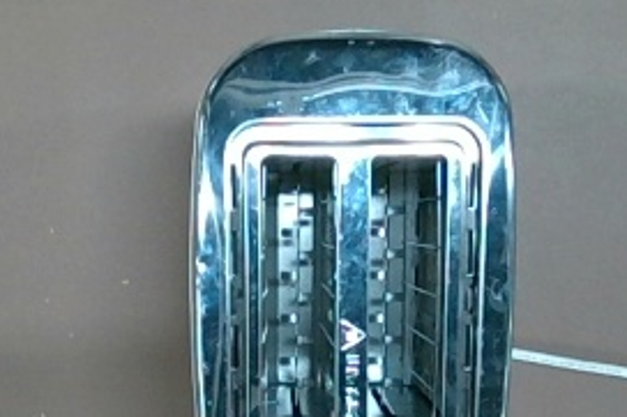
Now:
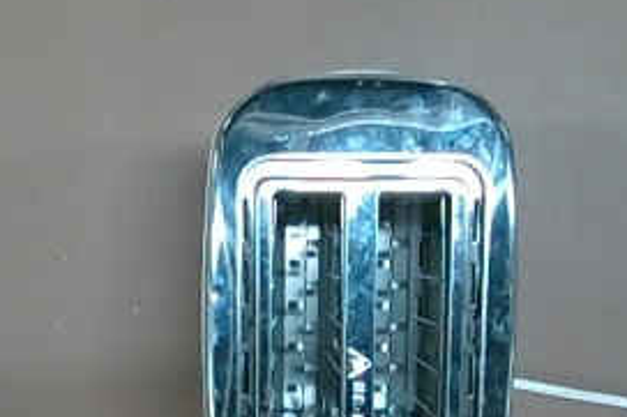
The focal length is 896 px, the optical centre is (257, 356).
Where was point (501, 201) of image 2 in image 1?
[499, 165]
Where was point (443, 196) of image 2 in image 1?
[439, 161]
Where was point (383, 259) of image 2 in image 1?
[378, 227]
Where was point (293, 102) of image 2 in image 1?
[282, 63]
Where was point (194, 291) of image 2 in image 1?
[182, 262]
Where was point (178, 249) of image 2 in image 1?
[167, 219]
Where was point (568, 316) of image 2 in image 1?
[569, 285]
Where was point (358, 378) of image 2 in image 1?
[351, 350]
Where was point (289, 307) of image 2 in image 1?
[282, 278]
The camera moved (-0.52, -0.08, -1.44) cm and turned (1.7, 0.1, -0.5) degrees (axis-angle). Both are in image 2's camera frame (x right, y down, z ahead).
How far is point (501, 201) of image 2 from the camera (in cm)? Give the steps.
In image 1: (499, 165)
Lens distortion: small
Without the rotation = (499, 165) rotated by (-1.7, -0.1, 0.5) degrees = (497, 195)
Parallax in y = 195 - 201 = -6 px, too small to triangulate
Depth by eye: about 43.2 cm
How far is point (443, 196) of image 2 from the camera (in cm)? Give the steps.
In image 1: (439, 161)
Lens distortion: small
Without the rotation = (439, 161) rotated by (-1.7, -0.1, 0.5) degrees = (438, 190)
Parallax in y = 190 - 196 = -6 px, too small to triangulate
Depth by eye: about 43.9 cm
